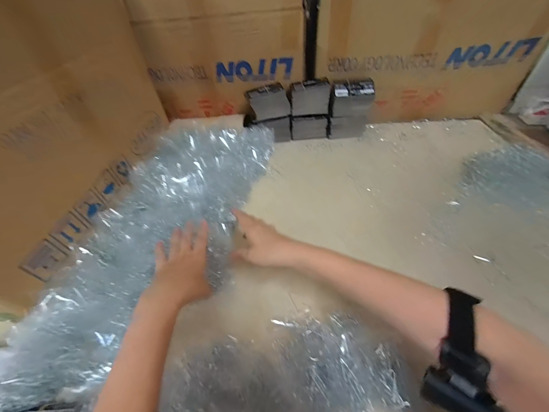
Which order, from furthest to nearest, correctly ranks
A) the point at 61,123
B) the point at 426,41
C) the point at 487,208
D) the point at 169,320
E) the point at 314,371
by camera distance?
the point at 426,41, the point at 487,208, the point at 61,123, the point at 314,371, the point at 169,320

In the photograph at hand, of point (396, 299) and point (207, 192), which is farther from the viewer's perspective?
point (207, 192)

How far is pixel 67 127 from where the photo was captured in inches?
15.89

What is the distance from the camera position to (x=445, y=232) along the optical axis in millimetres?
454

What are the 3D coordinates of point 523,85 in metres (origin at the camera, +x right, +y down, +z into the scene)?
(0.700, -0.340, 0.654)

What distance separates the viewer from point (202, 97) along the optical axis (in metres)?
0.730

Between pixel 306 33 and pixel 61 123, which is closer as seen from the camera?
pixel 61 123

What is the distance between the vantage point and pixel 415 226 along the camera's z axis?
47.1 cm

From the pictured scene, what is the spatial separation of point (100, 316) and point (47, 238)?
0.167m

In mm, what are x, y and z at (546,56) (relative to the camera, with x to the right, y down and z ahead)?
(703, -385, 600)

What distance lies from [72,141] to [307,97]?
529 mm

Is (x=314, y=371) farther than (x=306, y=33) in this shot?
No

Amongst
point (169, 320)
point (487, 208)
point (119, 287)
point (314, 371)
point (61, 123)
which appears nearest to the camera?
point (169, 320)

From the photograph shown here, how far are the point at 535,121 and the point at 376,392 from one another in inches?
33.21

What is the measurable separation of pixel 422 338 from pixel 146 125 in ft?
2.369

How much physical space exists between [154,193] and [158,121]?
288mm

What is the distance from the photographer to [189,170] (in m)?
0.564

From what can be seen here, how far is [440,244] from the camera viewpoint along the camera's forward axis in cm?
43.4

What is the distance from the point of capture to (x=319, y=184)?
592 mm

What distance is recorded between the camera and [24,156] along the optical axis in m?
0.341

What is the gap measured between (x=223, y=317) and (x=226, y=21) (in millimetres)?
664

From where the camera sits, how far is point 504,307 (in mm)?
349

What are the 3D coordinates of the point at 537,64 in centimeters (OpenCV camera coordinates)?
(69.7, -37.5, 61.5)
